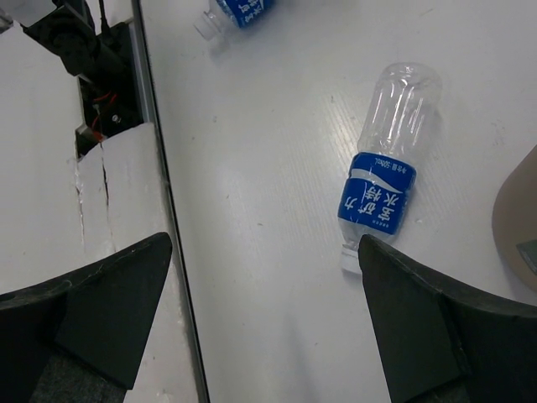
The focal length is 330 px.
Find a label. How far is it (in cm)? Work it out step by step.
Position in the image: (379, 184)
Endpoints: (365, 225), (387, 157)
Span in the image = sqrt((387 - 365)^2 + (225 - 157)^2) = 71 px
Physical span: about 6.6 cm
Distance = focal length * physical span / span in the image = 330 * 6.6 / 71 = 30.7 cm
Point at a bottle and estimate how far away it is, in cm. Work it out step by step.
Position in the image: (392, 143)
Endpoints: (352, 271), (418, 63)
Span in the image = sqrt((418 - 352)^2 + (271 - 63)^2) = 218 px
Physical span: about 21.1 cm
Distance = focal length * physical span / span in the image = 330 * 21.1 / 218 = 31.9 cm
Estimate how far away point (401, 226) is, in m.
0.348
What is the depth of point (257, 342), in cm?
36.6
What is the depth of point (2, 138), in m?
0.594
